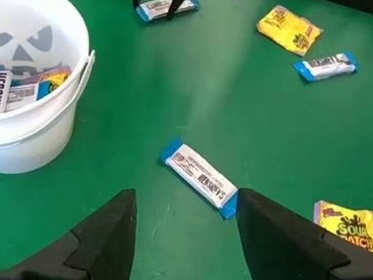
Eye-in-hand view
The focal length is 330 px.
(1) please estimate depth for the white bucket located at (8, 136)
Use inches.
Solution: 8.9
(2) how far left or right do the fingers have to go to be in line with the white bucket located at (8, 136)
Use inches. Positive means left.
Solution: 4.6
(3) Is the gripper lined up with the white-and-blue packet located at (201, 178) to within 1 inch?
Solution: No.
